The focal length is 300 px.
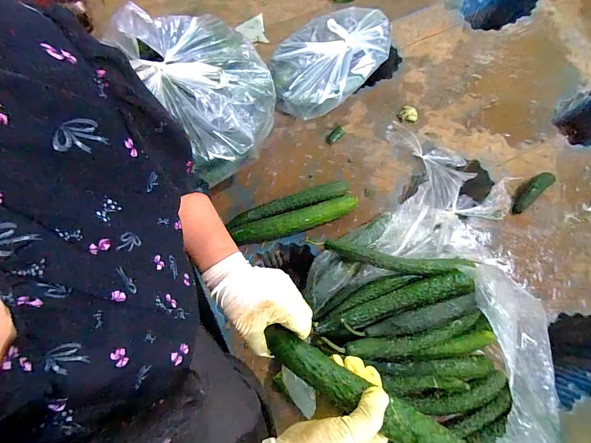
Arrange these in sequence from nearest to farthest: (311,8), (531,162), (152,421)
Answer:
(152,421) → (531,162) → (311,8)

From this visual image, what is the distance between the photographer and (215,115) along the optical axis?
1.719 feet

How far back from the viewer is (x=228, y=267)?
365 millimetres

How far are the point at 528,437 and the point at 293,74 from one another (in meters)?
0.73

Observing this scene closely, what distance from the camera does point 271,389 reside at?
60.6 centimetres

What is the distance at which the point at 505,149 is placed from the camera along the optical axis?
75.3 centimetres

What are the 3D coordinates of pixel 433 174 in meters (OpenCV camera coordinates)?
(0.320, -0.109, 0.707)

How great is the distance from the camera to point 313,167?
73.4cm

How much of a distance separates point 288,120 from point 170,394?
2.182 feet

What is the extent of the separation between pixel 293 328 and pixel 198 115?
15.00 inches

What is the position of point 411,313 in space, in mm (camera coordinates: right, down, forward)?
(204, 161, 534)

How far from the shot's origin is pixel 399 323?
0.53m

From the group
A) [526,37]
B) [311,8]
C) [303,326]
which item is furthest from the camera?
[311,8]

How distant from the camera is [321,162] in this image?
2.425 feet

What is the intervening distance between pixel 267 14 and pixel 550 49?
0.84 m

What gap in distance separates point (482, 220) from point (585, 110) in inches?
19.10

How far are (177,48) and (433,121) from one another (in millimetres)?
610

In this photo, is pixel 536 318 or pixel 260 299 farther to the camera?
pixel 536 318

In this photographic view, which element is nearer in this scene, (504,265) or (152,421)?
(152,421)

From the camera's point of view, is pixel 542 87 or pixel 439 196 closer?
pixel 439 196

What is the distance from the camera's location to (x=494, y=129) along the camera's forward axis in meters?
0.77

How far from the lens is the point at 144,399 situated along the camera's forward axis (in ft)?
0.77

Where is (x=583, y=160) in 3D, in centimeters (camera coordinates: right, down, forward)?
(70.4, -14.9, 74.7)
